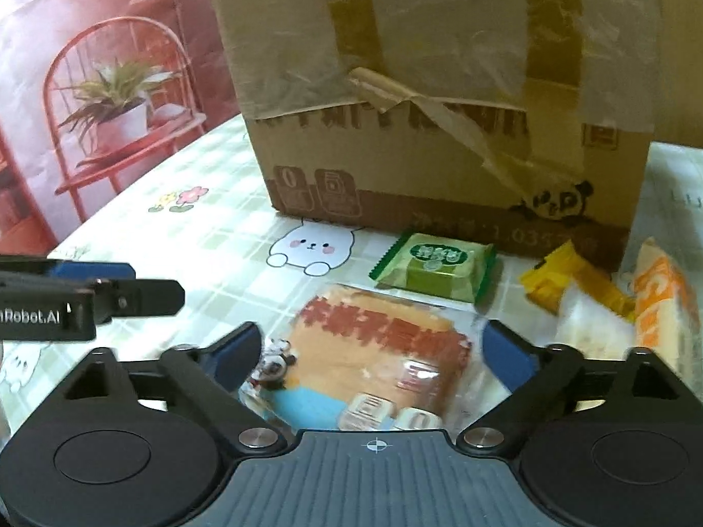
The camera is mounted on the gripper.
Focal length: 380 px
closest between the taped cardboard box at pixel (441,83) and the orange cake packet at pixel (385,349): orange cake packet
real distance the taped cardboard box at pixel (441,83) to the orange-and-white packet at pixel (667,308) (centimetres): 17
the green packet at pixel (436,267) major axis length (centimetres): 7
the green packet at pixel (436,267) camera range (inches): 9
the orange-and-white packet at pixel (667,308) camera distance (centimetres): 14
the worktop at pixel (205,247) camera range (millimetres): 316
